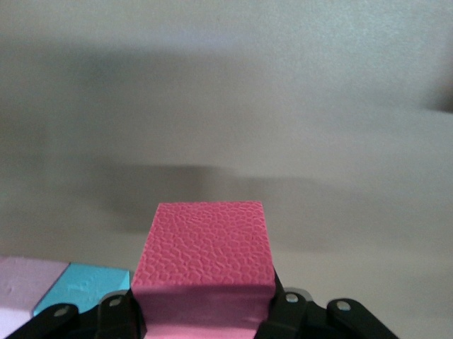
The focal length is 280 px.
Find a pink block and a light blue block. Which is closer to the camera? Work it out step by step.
Pink block: at (203, 282), depth ≈ 11.2 cm
Light blue block: at (83, 284), depth ≈ 26.1 cm
Comparison: 11.2 < 26.1
Closer: pink block
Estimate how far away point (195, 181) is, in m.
0.241
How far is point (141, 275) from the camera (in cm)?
11.5
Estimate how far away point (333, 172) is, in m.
0.231
